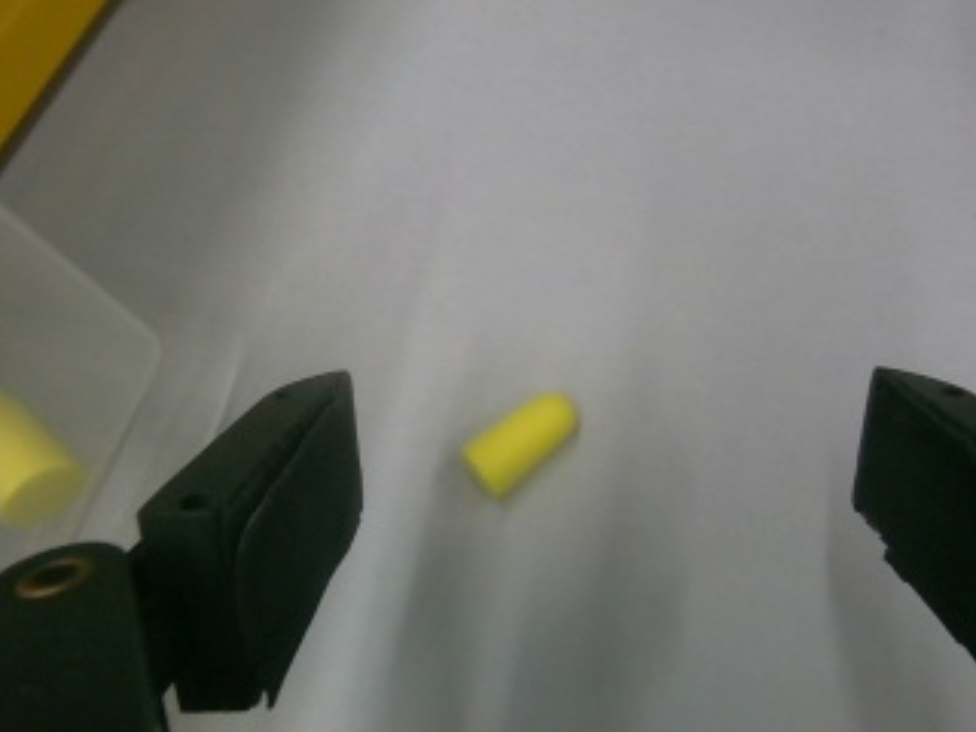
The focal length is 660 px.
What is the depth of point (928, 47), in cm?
18.7
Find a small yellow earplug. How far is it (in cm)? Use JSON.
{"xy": [28, 477], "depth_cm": 10.0}
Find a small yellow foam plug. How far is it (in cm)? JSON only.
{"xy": [516, 443], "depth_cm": 13.1}
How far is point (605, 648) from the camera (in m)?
0.125
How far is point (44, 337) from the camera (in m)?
0.147
